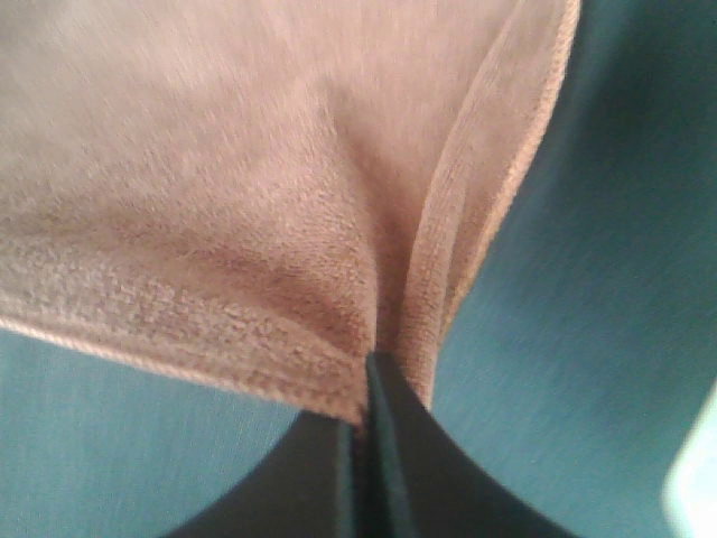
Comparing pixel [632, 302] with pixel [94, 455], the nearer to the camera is pixel [632, 302].
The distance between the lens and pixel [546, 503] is 26 centimetres.
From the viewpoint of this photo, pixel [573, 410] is 25 centimetres away.
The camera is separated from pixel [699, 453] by 25 centimetres.
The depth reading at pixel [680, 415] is 25 centimetres.
